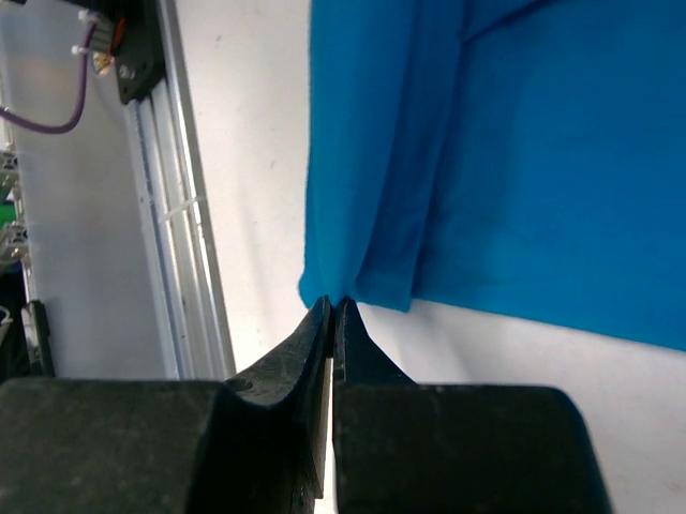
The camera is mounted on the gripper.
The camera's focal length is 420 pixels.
Input: I want to know how far the cloth at 515,161 is from the camera. Give it in centimetres.
Output: 14.9 cm
Input: Estimate how far from the lens pixel 170,138 is. Give it in centimetres.
Output: 32.7 cm
Input: Depth of pixel 371,464 from the viewer (centimetres)?
Output: 3.0 cm
Input: From the camera's point of view, is pixel 483,137 or pixel 303,146 farther away?
Output: Pixel 303,146
Input: what is distance of pixel 303,197 to the camera
Give it in centimetres.
Output: 23.2 cm
Input: What depth would a depth sensor at the camera report for pixel 612,296 (centimetres)?
Output: 13.3 cm
